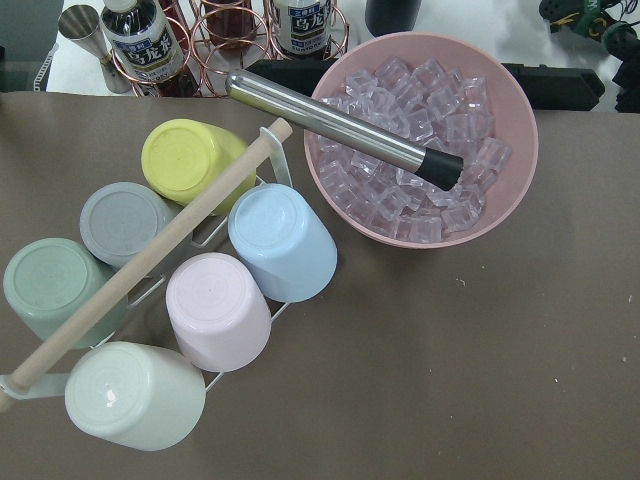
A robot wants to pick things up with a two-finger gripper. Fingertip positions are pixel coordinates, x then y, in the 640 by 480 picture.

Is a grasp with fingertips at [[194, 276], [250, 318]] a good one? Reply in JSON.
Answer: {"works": false, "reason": "too_narrow"}

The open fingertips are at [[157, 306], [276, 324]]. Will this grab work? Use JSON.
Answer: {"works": true}

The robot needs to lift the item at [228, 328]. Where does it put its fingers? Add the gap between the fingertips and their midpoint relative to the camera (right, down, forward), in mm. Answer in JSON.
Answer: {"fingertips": [[157, 293], [271, 340]], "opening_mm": 88, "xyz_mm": [-75, 52, 325]}

